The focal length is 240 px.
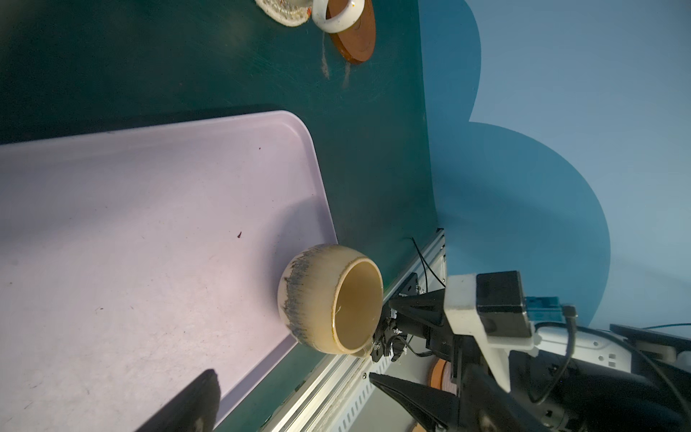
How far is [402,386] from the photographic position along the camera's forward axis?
229mm

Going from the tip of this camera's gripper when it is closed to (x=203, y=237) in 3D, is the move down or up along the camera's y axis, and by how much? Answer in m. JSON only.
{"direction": "up", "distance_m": 0.051}

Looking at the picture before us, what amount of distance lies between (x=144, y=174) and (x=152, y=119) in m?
0.038

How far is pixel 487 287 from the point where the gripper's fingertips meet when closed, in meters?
0.133

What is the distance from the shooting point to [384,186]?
0.423 m

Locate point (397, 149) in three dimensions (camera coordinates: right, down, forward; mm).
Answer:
(106, -154, 452)

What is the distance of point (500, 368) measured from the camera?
18.5cm

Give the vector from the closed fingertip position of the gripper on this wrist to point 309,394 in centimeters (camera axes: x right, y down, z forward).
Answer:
(-3.9, 13.5, 21.5)

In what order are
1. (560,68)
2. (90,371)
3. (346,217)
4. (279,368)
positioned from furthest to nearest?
(560,68) → (346,217) → (279,368) → (90,371)

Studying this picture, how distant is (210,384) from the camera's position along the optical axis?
8.5 cm

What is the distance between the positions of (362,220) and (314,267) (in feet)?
0.575

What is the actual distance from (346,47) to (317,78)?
0.215 feet

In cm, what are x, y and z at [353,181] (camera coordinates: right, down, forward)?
(1.9, -7.7, 35.5)

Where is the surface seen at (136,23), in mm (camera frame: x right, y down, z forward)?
(-137, -136, 163)

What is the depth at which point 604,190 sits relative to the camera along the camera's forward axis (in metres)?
0.461

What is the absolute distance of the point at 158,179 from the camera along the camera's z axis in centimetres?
17.6

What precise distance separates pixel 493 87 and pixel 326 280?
53.8cm

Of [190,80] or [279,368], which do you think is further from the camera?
[279,368]

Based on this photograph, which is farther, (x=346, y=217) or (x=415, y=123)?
(x=415, y=123)

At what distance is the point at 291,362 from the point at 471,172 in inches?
21.53

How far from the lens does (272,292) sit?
0.256 m

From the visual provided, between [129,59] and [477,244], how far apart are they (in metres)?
0.700

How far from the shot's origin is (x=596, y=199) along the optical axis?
1.552 feet

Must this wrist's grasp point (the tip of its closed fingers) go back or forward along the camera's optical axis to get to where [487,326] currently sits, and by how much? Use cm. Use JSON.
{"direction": "forward", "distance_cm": 7.5}

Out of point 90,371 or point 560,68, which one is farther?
point 560,68

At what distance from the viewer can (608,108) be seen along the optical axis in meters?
0.420

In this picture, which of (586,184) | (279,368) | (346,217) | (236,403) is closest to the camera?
(236,403)
